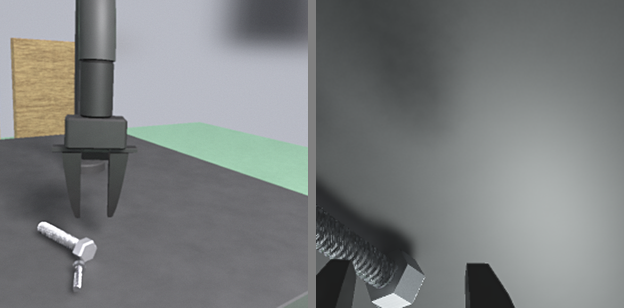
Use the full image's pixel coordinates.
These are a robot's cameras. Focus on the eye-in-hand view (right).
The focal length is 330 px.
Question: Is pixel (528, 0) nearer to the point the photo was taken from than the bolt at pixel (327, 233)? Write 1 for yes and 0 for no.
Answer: 1

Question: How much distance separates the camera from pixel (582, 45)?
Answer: Around 9.6 centimeters

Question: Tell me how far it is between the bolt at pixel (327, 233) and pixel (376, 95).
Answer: Around 5.7 centimeters

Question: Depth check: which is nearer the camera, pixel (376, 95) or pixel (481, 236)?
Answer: Pixel (376, 95)

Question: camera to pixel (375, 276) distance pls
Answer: Around 12.8 centimeters

